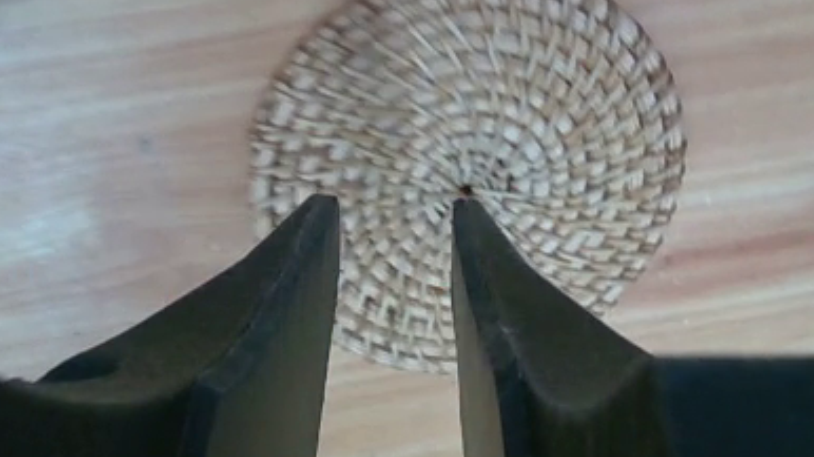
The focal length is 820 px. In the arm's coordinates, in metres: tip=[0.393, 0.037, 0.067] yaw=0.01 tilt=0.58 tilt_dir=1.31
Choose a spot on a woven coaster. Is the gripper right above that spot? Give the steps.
Woven coaster: pixel (502, 85)
Going straight down, the gripper lands at: (366, 136)
Offset right in the image ~ 0.033 m
Offset up in the image ~ 0.011 m
Image right, in the arm's axes = (cos(yaw), sin(yaw)) = (cos(0.01), sin(0.01)) = (1.000, 0.010)
Image up, in the arm's axes = (-sin(yaw), cos(yaw)) = (-0.010, 1.000)
Move = offset right * image right + offset up * image up = 0.033 * (1.000, 0.010) + 0.011 * (-0.010, 1.000) = (0.033, 0.011) m
Goal = tip + move = (0.393, 0.037) + (0.033, 0.011) = (0.426, 0.048) m
Distance to move = sqrt(0.033**2 + 0.011**2) = 0.035 m
Lined up (within 0.02 m)? 0.035 >= 0.02, so no
